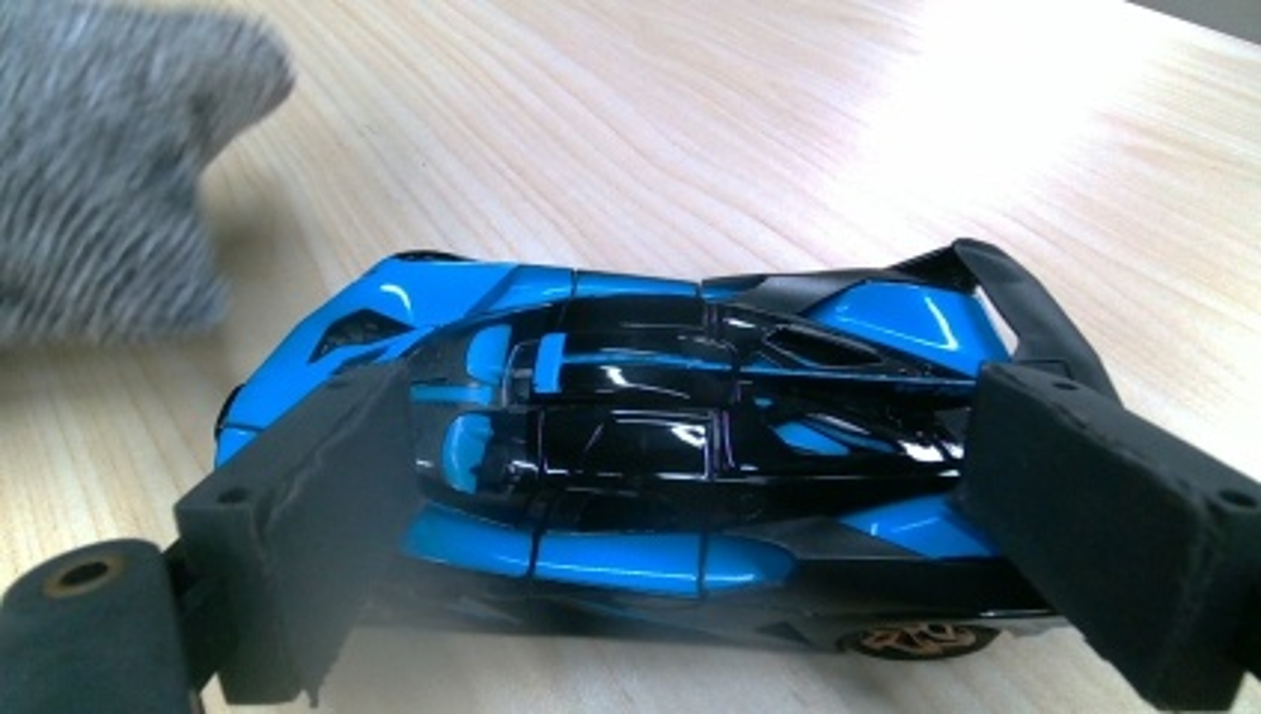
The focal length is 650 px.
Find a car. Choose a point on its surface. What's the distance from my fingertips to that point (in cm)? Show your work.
Where the fingertips would meet: pixel (680, 394), depth ≈ 11.2 cm
Car: pixel (688, 438), depth ≈ 9.5 cm
Forward = object depth − fingertip depth = 9.5 − 11.2 = -1.7 cm
Right of the fingertips ≈ 0.0 cm
Down from the fingertips ≈ 0.6 cm
Straight-line distance = √(forward² + right² + down²) = √((-1.7)² + 0.0² + 0.6²) = 1.8 cm
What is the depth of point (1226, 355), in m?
0.147
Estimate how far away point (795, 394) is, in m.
0.100
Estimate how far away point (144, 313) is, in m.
0.126
